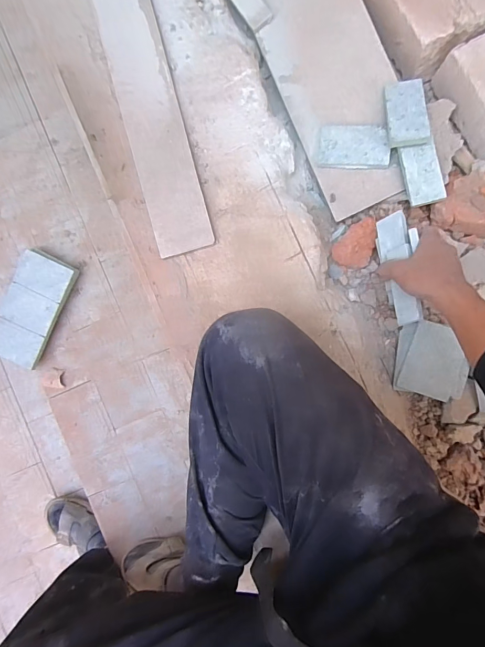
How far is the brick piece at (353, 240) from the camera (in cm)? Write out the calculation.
Edge pixels: (359, 220), (359, 269)
Physical size ≈ 7.3 cm
Size in pixels = 269 − 220 = 49 px
Focal length ≈ 370 px
Depth = focal length × physical size ÷ size in pixels = 370 × 7.3 ÷ 49 = 55.1 cm
